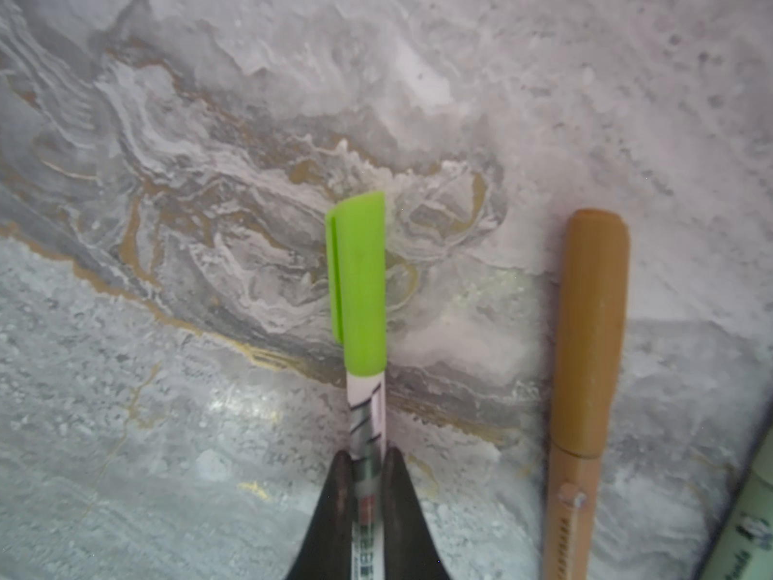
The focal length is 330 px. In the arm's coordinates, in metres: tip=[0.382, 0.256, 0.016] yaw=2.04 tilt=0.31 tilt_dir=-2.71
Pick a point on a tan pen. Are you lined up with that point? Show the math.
Tan pen: at (595, 264)
Going straight down, the gripper lands at: (367, 470)
Offset right in the image: about 0.054 m
Offset up in the image: about 0.057 m
Image right, in the arm's axes = (cos(yaw), sin(yaw)) = (cos(2.04), sin(2.04)) = (-0.452, 0.892)
Image up, in the arm's axes = (-sin(yaw), cos(yaw)) = (-0.892, -0.452)
Move = offset right * image right + offset up * image up = 0.054 * (-0.452, 0.892) + 0.057 * (-0.892, -0.452) = (-0.075, 0.022) m
New position = tip + move = (0.382, 0.256) + (-0.075, 0.022) = (0.307, 0.278) m
Distance to move = sqrt((-0.075)^2 + 0.022^2) = 0.078 m
Lined up (within 0.02 m)? 0.078 >= 0.02, so no
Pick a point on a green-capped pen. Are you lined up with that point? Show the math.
Green-capped pen: at (353, 327)
Going straight down, the gripper lands at: (367, 470)
Offset right in the image: about -0.003 m
Offset up in the image: about 0.042 m
Image right, in the arm's axes = (cos(yaw), sin(yaw)) = (cos(2.04), sin(2.04)) = (-0.452, 0.892)
Image up, in the arm's axes = (-sin(yaw), cos(yaw)) = (-0.892, -0.452)
Move = offset right * image right + offset up * image up = -0.003 * (-0.452, 0.892) + 0.042 * (-0.892, -0.452) = (-0.036, -0.022) m
New position = tip + move = (0.382, 0.256) + (-0.036, -0.022) = (0.346, 0.234) m
Distance to move = sqrt((-0.036)^2 + (-0.022)^2) = 0.042 m
Lined up (within 0.02 m)? 0.042 >= 0.02, so no
